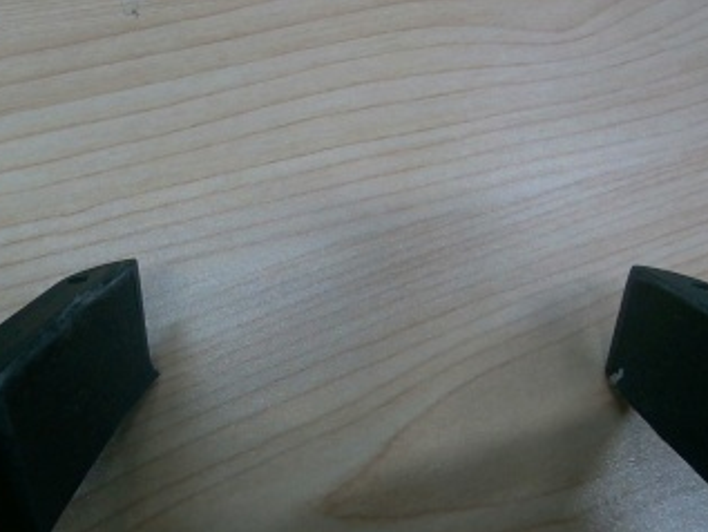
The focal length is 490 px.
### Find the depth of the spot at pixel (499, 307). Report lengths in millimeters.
104 mm from the camera.

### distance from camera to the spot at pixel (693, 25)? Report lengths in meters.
I'd estimate 0.144 m.

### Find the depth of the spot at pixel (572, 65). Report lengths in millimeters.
The camera is 135 mm from the spot at pixel (572, 65).

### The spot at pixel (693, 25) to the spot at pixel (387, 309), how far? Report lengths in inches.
About 5.0 in apart.

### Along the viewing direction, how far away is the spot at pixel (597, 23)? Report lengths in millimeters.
It's 143 mm away.

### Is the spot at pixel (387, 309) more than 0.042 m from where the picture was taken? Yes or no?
Yes

